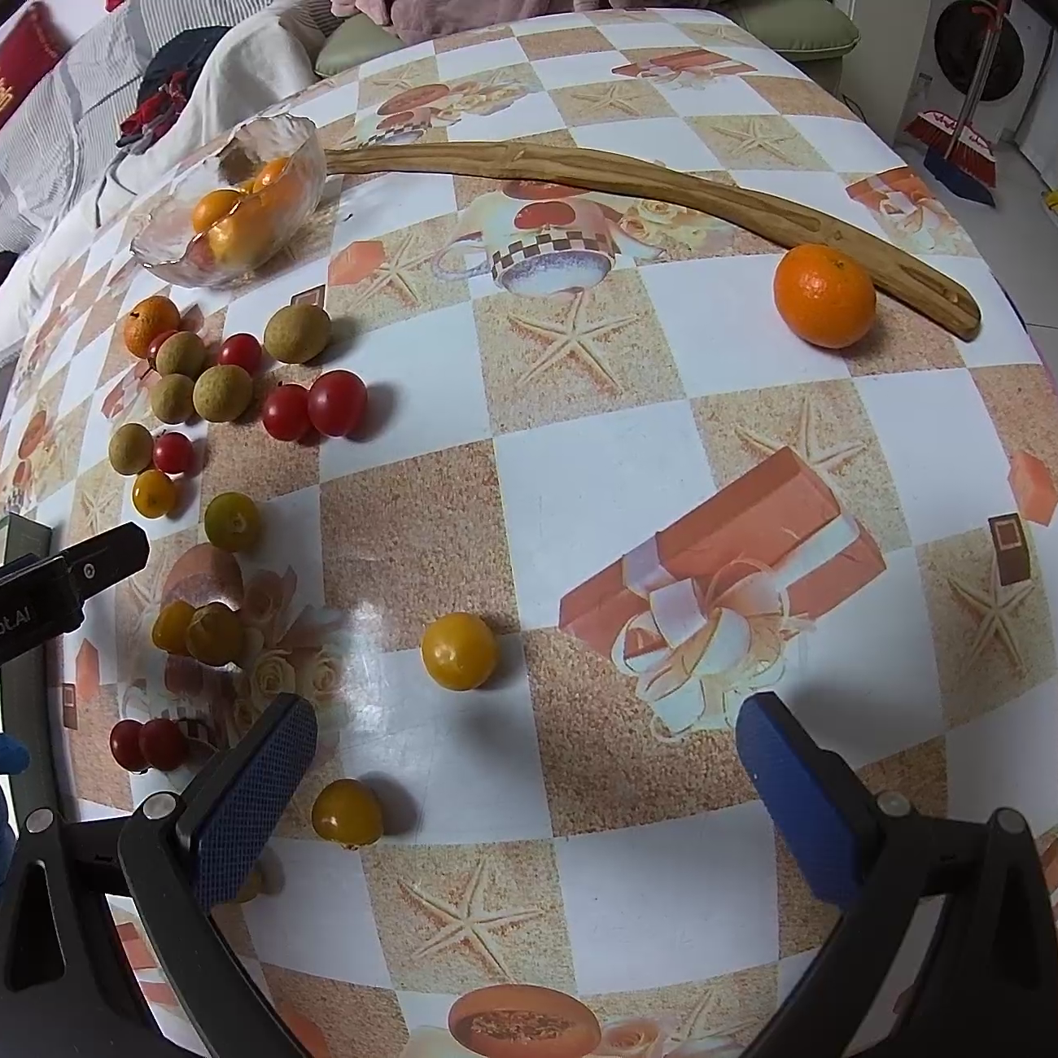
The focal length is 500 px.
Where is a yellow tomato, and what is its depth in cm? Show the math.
Position in the image: (457, 651)
Edges: (448, 613), (473, 688)
Size in the image = √((473 - 448)² + (688 - 613)²) = 79 px
Real size ≈ 2.2 cm
Depth = focal length × real size / size in the image = 500 × 2.2 / 79 = 13.9 cm
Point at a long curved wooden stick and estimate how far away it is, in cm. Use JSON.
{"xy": [617, 174], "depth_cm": 17.0}
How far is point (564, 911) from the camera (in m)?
0.12
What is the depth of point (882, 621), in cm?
12.6
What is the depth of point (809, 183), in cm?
16.4
